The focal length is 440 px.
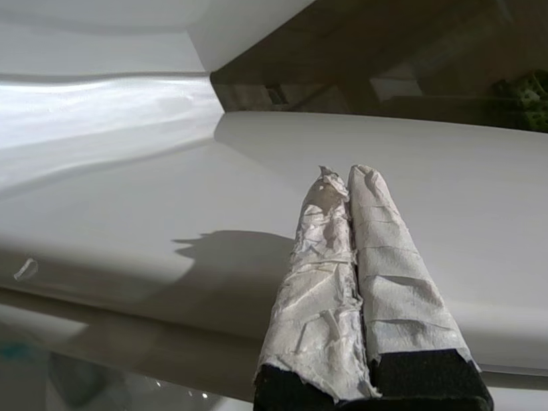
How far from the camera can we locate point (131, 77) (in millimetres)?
427

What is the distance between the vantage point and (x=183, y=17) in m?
0.363

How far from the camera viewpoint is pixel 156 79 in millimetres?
455

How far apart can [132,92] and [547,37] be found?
1.485 m

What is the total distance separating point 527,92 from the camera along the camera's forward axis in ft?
4.762

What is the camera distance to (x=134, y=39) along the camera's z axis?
0.360m

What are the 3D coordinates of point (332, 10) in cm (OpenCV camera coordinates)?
(14.7, -49.0, 108.3)

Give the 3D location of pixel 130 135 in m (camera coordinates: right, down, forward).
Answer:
(-0.126, -0.062, 0.393)

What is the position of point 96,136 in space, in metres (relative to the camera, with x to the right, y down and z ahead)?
(-0.146, -0.057, 0.367)

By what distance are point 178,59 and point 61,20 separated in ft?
0.498

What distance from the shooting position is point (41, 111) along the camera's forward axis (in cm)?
33.7

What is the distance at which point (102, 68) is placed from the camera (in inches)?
15.01

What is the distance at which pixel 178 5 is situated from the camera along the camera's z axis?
34.0 centimetres

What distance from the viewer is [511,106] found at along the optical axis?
147.8cm
